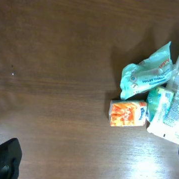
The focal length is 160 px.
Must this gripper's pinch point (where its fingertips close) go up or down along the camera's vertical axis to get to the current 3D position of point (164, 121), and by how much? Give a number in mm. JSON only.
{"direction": "down", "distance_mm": 33}

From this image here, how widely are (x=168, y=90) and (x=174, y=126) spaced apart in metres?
0.08

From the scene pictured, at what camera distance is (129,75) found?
0.28 metres

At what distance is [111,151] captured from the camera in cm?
37.8

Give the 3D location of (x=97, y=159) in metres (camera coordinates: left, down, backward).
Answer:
(-0.020, 0.166, -0.381)

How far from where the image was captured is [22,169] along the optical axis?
0.38m

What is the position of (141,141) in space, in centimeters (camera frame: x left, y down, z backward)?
(-12.5, 12.5, -37.5)

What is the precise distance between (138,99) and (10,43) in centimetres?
27.5

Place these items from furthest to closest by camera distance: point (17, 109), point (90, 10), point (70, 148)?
point (70, 148)
point (17, 109)
point (90, 10)

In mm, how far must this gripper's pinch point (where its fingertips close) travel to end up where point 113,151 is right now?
309

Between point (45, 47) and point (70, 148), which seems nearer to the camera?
point (45, 47)

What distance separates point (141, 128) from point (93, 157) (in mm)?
132

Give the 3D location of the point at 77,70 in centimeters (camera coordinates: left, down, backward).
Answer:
(2.4, -3.7, -32.6)

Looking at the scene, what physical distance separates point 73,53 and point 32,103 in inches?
5.17

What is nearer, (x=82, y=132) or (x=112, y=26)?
(x=112, y=26)

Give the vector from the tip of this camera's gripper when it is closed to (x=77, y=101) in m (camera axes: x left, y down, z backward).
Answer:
(0.030, -0.008, -0.247)

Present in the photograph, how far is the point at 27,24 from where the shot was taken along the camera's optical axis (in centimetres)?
30.2

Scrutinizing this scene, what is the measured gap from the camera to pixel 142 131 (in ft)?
1.21

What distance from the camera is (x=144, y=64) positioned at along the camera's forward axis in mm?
310

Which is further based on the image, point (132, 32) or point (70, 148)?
point (70, 148)

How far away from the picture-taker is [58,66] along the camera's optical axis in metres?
0.32

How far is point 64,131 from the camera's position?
35.9 centimetres

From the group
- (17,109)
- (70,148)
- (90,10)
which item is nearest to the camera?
(90,10)

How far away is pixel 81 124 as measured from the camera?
356 mm

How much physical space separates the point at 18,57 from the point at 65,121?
15.7 cm

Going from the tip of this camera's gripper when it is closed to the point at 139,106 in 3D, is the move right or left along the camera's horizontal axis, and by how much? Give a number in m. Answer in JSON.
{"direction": "right", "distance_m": 0.094}

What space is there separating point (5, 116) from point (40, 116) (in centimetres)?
6.9
